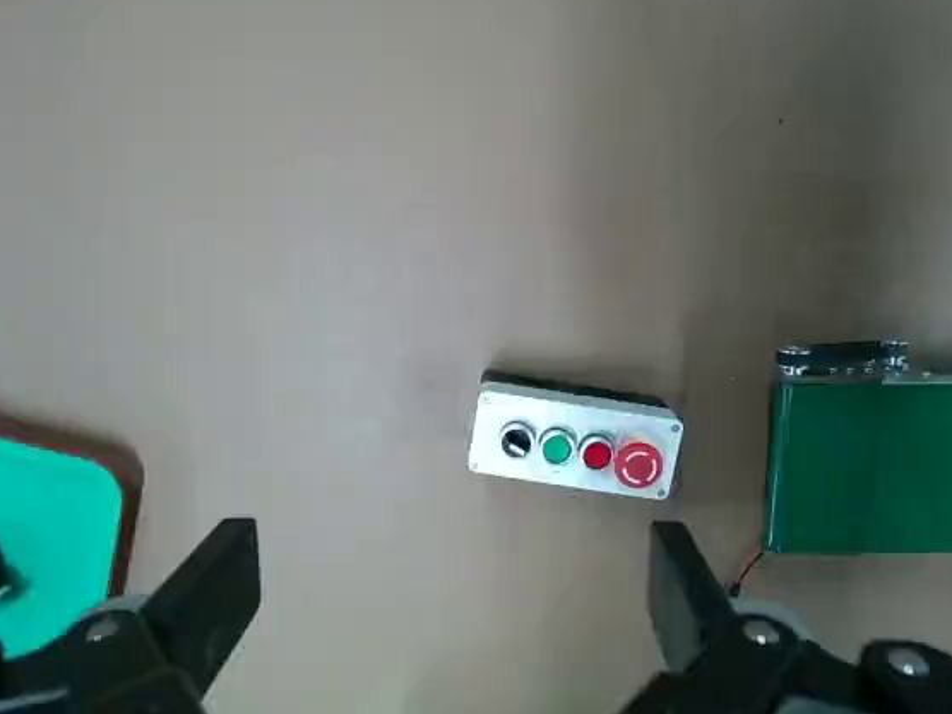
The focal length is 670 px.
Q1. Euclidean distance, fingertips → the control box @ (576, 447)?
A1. Close to 15.7 inches.

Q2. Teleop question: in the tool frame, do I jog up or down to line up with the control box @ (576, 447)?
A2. Shift down.

